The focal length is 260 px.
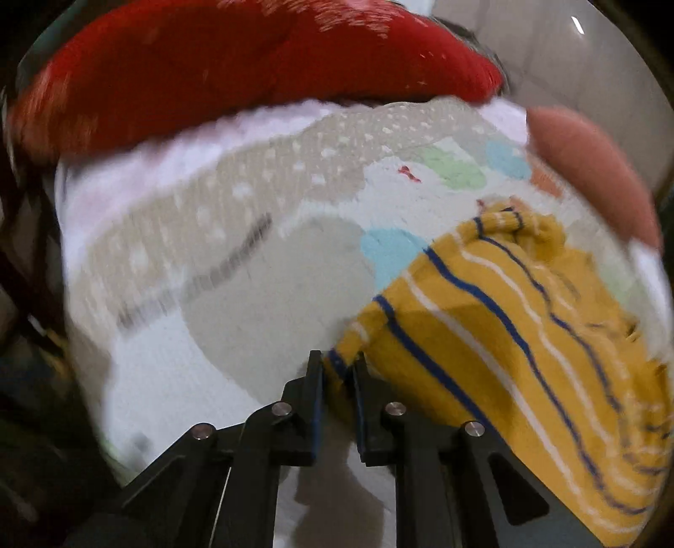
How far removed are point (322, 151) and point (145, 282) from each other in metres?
0.193

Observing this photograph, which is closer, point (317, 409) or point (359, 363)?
point (317, 409)

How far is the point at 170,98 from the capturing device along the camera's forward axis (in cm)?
21.0

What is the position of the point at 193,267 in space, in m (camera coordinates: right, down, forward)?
(-0.086, -0.015, 0.144)

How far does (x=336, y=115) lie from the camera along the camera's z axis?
0.267 metres

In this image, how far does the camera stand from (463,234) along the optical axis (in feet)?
0.440

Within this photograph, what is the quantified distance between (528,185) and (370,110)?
0.794 feet

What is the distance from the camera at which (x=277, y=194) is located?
0.188 meters

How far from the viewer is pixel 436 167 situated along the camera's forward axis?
23.4cm

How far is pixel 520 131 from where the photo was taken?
1.471ft

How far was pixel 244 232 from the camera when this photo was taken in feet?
0.535

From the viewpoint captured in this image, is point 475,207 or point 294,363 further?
point 475,207

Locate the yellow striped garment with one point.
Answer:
(526, 337)

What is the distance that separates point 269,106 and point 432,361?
0.393 m

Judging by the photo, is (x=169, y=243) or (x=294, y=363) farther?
(x=169, y=243)

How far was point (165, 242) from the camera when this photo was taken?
0.154m

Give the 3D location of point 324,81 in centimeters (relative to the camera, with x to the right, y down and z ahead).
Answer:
(-1.2, -30.1, 28.3)

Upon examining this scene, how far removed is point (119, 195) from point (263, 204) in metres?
0.168
